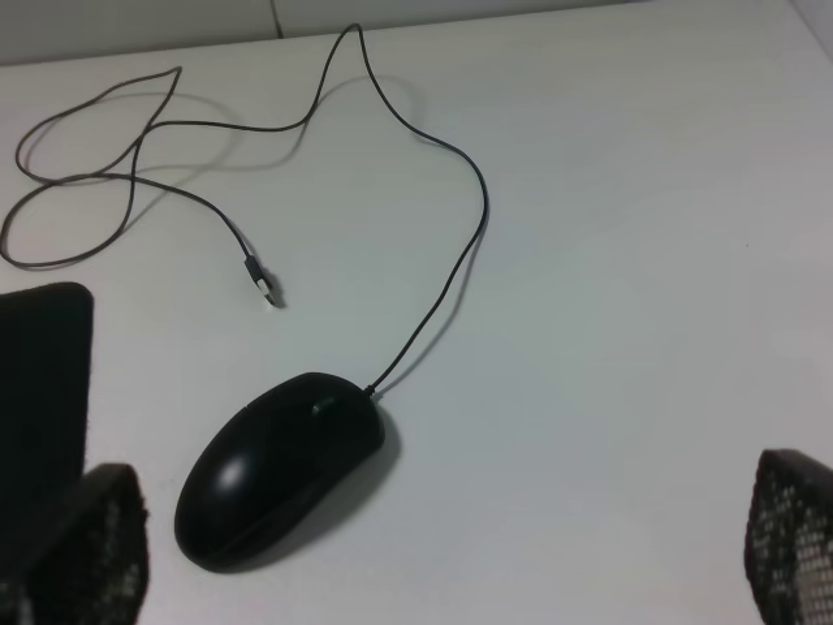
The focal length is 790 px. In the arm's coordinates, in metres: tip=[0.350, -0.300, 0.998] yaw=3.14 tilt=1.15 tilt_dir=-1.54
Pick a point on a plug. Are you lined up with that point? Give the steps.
Plug: at (264, 284)
Where the gripper would land if lowered vertically: below the picture
Error right in the picture ≈ -0.099 m
Error up in the picture ≈ 0.277 m
Picture right, in the arm's axes = (cos(yaw), sin(yaw)) = (cos(3.14), sin(3.14)) = (-1.000, 0.002)
Picture up, in the arm's axes = (-sin(yaw), cos(yaw)) = (-0.002, -1.000)
Move = error right × picture right + error up × picture up = -0.099 × (-1.000, 0.002) + 0.277 × (-0.002, -1.000) = (0.098, -0.277) m
New position = tip + move = (0.350, -0.300) + (0.098, -0.277) = (0.448, -0.577) m
Distance to move = √(0.098² + (-0.277)²) = 0.294 m
Lined up (within 0.02 m)? 0.294 ≥ 0.02, so no
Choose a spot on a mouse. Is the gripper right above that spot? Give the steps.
Mouse: at (281, 469)
Where the gripper would land if lowered vertically: below the picture
Error right in the picture ≈ -0.073 m
Error up in the picture ≈ 0.139 m
Picture right, in the arm's axes = (cos(yaw), sin(yaw)) = (cos(3.14), sin(3.14)) = (-1.000, 0.002)
Picture up, in the arm's axes = (-sin(yaw), cos(yaw)) = (-0.002, -1.000)
Move = error right × picture right + error up × picture up = -0.073 × (-1.000, 0.002) + 0.139 × (-0.002, -1.000) = (0.073, -0.139) m
New position = tip + move = (0.350, -0.300) + (0.073, -0.139) = (0.423, -0.439) m
Distance to move = √(0.073² + (-0.139)²) = 0.157 m
Lined up (within 0.02 m)? 0.157 ≥ 0.02, so no
